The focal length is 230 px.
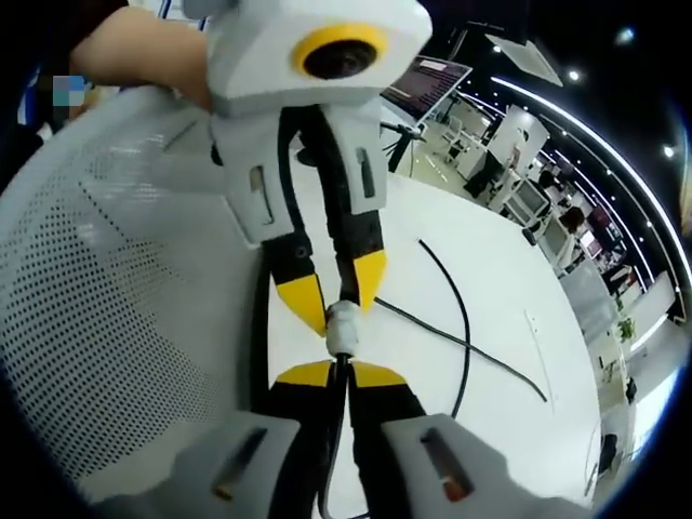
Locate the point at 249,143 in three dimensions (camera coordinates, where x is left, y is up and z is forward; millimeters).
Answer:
(40, 49, 78)

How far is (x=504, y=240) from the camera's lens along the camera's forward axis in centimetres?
64.5

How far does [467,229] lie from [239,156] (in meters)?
0.611

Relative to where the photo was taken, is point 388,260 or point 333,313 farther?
point 388,260

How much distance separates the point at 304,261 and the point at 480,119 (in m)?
5.492

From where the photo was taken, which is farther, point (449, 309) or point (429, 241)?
point (429, 241)

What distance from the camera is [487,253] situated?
1.715 feet

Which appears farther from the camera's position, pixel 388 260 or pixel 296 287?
pixel 388 260

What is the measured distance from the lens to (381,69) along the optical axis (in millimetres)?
63

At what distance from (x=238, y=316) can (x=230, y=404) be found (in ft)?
0.323

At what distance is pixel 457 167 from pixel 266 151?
4.243 meters

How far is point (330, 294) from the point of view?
0.287 metres

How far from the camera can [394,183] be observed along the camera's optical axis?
1.845 ft

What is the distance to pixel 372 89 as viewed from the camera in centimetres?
7.3

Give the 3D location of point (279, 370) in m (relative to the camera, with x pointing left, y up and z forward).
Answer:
(0.068, -0.109, 0.207)

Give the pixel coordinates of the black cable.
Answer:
(337, 416)

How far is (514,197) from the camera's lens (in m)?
2.030

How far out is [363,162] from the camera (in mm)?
109
